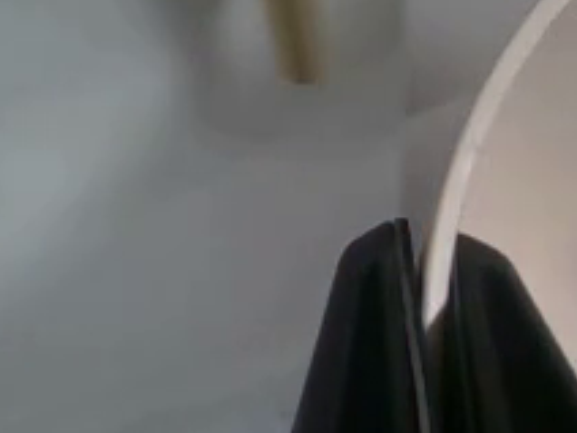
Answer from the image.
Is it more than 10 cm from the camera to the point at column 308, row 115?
yes
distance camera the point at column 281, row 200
Roughly 31.8 cm.
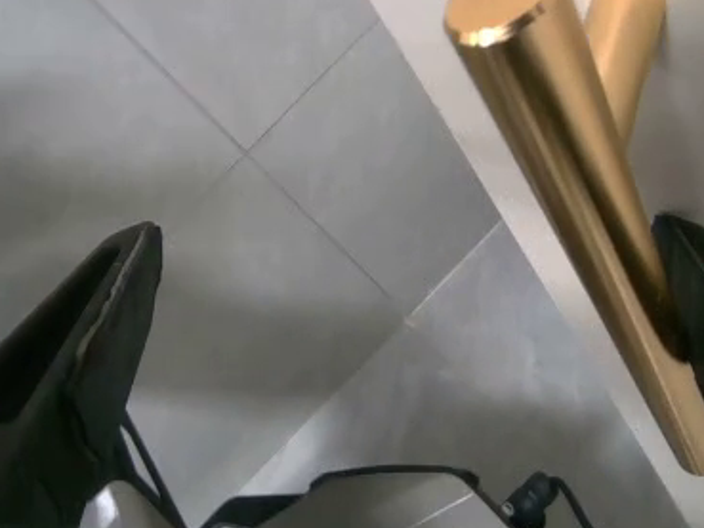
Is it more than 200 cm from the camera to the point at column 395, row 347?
no
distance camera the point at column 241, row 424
Roughly 85.4 cm.
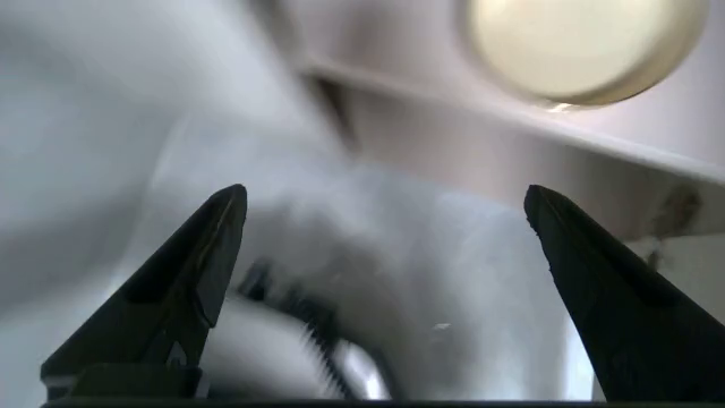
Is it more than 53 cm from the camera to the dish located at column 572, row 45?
no
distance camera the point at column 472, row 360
Roughly 60.5 cm.
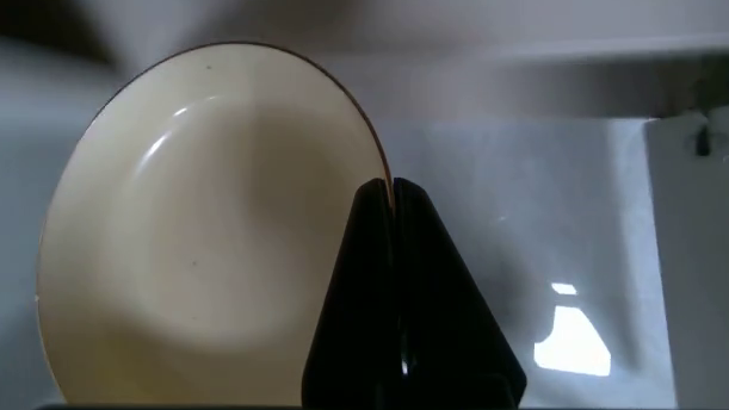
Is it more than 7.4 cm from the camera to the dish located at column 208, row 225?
yes
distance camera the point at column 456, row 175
Roughly 57.1 cm.
